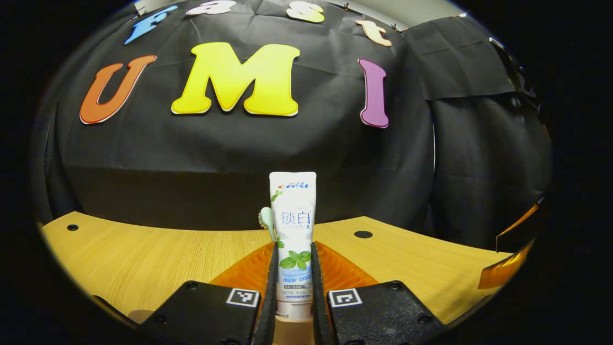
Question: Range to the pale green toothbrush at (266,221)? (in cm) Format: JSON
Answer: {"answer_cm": 14.1}

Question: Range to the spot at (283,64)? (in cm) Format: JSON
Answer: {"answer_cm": 45.3}

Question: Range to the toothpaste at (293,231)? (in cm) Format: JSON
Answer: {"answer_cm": 12.7}

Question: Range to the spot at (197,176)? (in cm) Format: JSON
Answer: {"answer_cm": 37.3}

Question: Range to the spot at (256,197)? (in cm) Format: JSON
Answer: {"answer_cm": 44.6}

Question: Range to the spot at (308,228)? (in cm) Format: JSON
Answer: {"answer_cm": 12.9}

